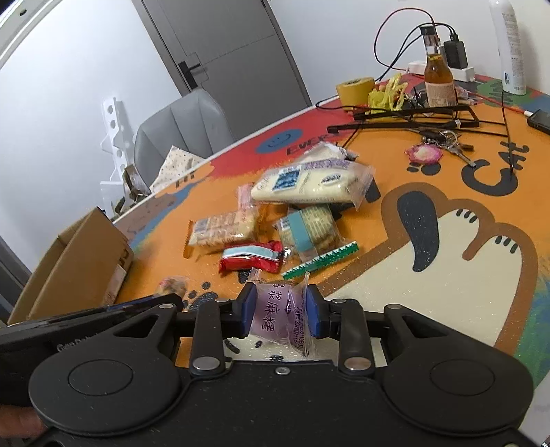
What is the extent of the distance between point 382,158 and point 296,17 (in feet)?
4.98

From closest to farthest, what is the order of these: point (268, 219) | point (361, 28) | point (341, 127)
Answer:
point (268, 219) < point (341, 127) < point (361, 28)

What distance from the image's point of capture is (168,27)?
1.37 m

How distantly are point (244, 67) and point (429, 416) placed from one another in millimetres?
2076

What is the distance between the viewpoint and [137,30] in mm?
1309

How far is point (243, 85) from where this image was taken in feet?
5.81

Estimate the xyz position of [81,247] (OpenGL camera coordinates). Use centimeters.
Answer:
(-24.9, -3.0, -26.3)

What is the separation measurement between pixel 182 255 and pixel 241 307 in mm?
238

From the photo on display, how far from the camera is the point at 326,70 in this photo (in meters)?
1.35

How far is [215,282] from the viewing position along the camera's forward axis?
0.830ft

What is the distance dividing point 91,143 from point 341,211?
7.127 feet

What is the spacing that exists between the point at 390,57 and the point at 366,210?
34.86 inches

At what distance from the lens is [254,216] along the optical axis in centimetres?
26.5

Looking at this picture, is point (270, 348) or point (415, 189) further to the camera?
point (415, 189)

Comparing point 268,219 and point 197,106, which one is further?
point 197,106

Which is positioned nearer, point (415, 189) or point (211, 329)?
point (211, 329)

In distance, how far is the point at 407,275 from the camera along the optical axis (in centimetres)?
17.1

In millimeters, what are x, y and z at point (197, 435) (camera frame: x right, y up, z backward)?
(-15, -39, -34)

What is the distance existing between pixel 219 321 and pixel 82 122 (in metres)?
2.26

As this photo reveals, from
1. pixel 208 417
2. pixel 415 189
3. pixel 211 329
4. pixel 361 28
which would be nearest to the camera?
pixel 208 417

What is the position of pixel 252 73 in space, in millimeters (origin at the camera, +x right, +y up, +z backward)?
(-177, 1143, -1733)

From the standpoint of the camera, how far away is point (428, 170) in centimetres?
24.6

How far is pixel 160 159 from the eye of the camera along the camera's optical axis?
42.25 inches
